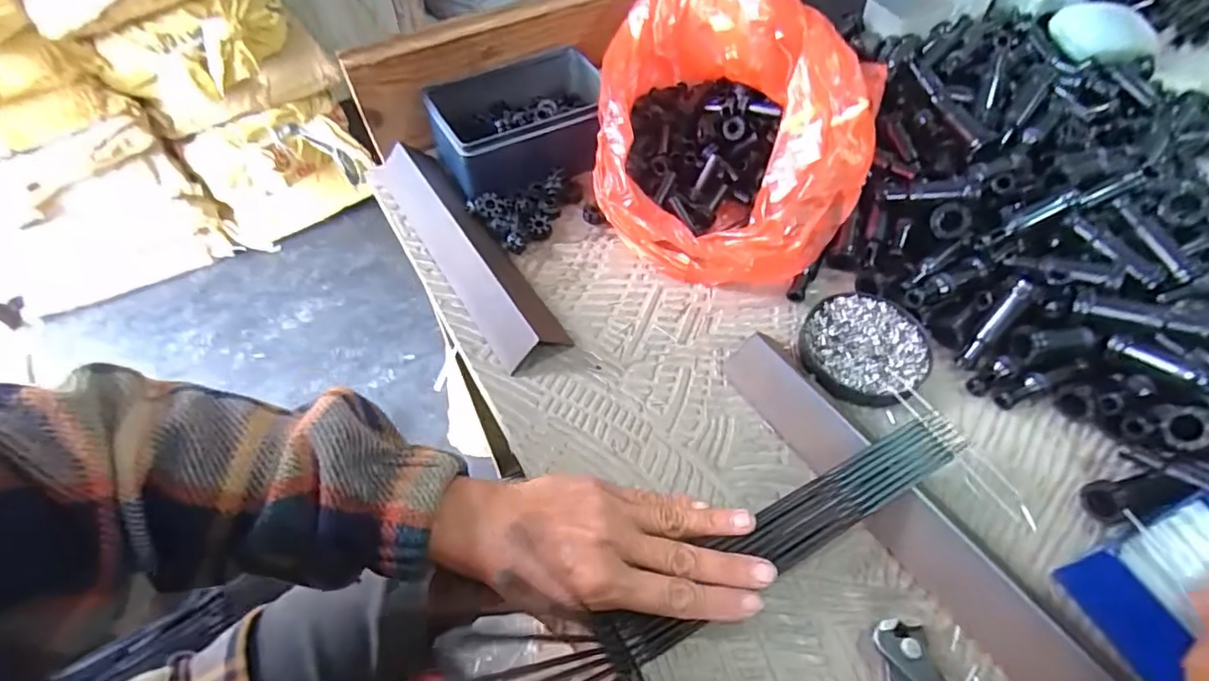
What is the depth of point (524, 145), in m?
0.47
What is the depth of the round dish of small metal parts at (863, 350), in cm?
40.1
